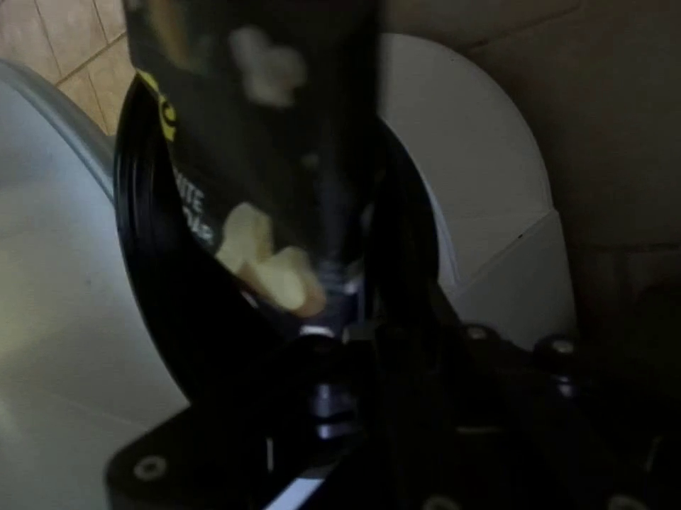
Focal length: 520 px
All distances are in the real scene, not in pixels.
Q: distance between the point at (605, 176) and the point at (667, 125)?
Answer:
0.091 m.
Kindly provide the distance between the point at (560, 401) and the point at (126, 390).
Answer:
0.331 m.
The point at (560, 401) is how far from the camera?
Answer:
0.097 m.
How much farther than the point at (41, 407) is the point at (564, 23) from the camera?
Answer:
0.247 m.
Of the point at (126, 390) and the point at (605, 176), which one is farther from the camera?
Answer:
The point at (605, 176).
I need to know which is nearer the camera, the point at (667, 125) or the point at (545, 372).
Answer:
The point at (545, 372).
